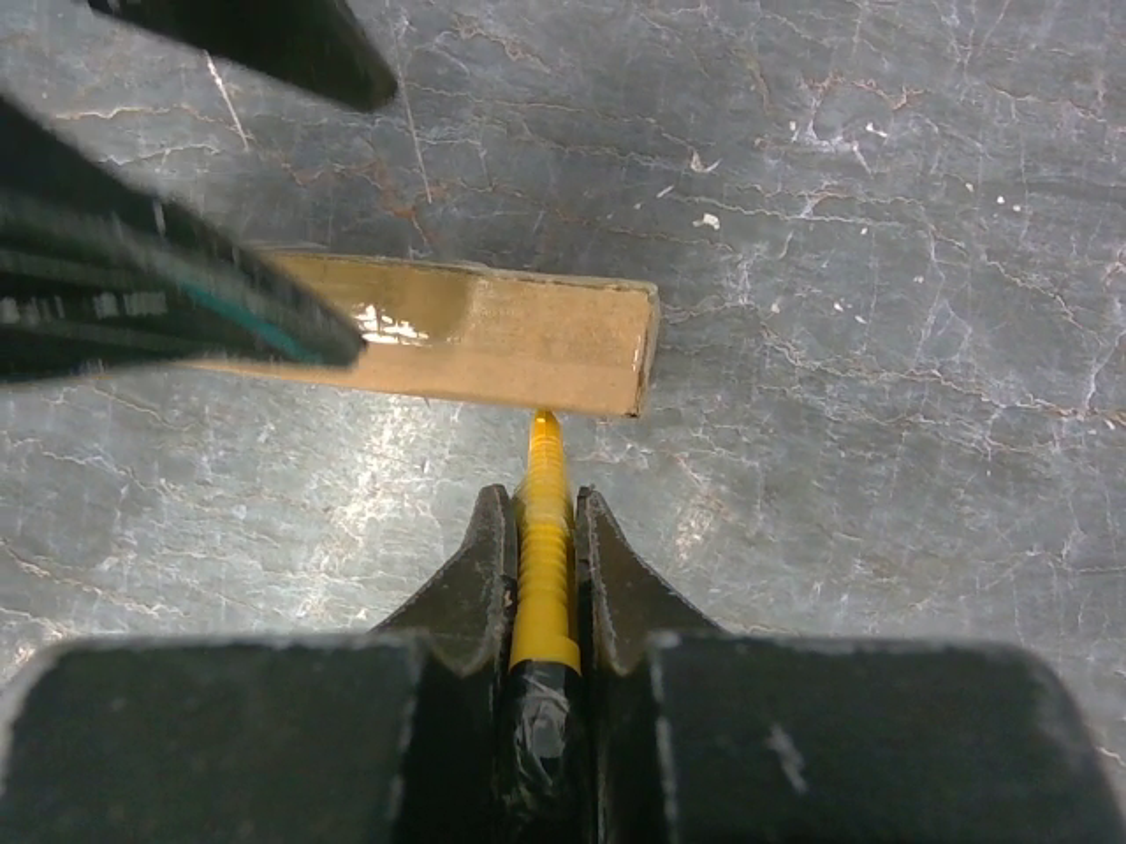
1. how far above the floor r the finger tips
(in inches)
6.0 inches
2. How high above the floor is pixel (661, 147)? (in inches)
0.0 inches
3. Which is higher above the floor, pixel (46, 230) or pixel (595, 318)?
pixel (46, 230)
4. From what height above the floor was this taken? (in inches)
11.8 inches
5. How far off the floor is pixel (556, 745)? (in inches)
8.8 inches
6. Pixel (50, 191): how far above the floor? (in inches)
8.6 inches
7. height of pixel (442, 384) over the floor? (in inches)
5.2 inches
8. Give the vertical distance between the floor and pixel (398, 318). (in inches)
5.4 inches
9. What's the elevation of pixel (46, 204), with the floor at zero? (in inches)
8.7 inches
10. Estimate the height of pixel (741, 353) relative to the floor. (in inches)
0.0 inches
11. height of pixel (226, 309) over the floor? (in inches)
7.5 inches
